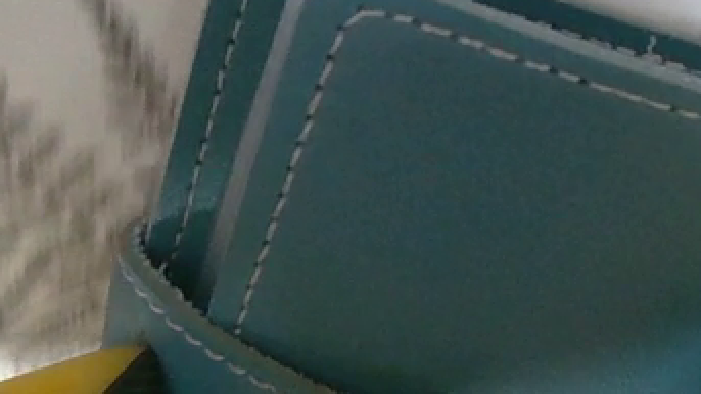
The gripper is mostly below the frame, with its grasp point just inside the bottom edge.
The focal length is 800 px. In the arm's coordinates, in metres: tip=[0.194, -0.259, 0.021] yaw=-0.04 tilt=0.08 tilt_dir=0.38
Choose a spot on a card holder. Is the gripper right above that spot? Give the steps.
Card holder: pixel (544, 252)
Where the gripper would land: (443, 380)
Error right in the picture ~ 0.010 m
Error up in the picture ~ 0.021 m
Picture right, in the arm's axes = (cos(yaw), sin(yaw)) = (cos(-0.04), sin(-0.04)) = (0.999, -0.040)
Picture up, in the arm's axes = (-sin(yaw), cos(yaw)) = (0.040, 0.999)
Move = error right * picture right + error up * picture up = 0.010 * (0.999, -0.040) + 0.021 * (0.040, 0.999) = (0.011, 0.021) m
Target = tip + move = (0.194, -0.259) + (0.011, 0.021) = (0.205, -0.238) m
Distance to move = sqrt(0.011**2 + 0.021**2) = 0.024 m
Lined up (within 0.02 m)? 0.024 >= 0.02, so no
